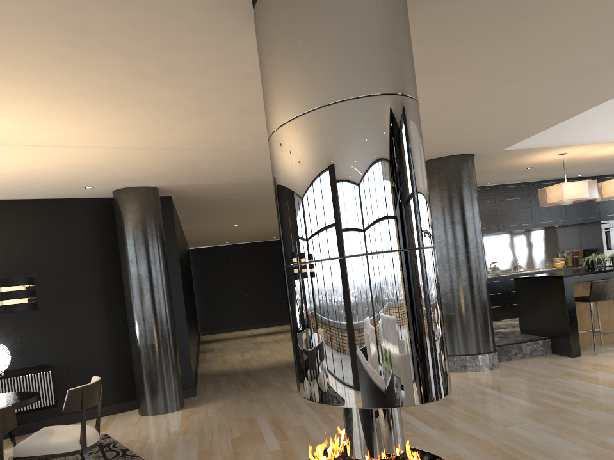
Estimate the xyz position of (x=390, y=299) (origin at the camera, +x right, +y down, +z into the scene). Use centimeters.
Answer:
(32, 26, 212)

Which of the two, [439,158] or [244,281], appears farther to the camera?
[244,281]

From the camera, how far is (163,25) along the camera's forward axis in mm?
2887

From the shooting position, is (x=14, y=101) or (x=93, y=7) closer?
(x=93, y=7)

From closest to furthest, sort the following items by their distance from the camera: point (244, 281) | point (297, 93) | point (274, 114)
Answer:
1. point (297, 93)
2. point (274, 114)
3. point (244, 281)

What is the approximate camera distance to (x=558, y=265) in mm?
11214

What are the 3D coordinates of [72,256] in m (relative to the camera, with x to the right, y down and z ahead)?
(-2.87, 0.33, 6.95)

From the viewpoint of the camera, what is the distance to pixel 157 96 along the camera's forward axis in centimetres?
387

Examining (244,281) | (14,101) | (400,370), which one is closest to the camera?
(400,370)

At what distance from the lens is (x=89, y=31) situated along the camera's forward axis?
2850mm

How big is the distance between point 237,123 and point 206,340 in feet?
39.3

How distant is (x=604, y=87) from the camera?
4.93 m

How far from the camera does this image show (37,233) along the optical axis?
678 centimetres

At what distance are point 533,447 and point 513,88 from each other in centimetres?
279

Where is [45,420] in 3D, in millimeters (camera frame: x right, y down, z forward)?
(-3071, 2238, 6493)

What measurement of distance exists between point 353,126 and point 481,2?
53.9 inches

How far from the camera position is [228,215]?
34.5 ft

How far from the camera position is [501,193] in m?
10.6

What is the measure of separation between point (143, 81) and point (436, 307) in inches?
93.5

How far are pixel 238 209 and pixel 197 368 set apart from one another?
282 centimetres

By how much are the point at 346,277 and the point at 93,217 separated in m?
5.73

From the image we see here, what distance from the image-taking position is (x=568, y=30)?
11.7 ft

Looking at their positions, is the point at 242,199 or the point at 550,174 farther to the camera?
the point at 550,174
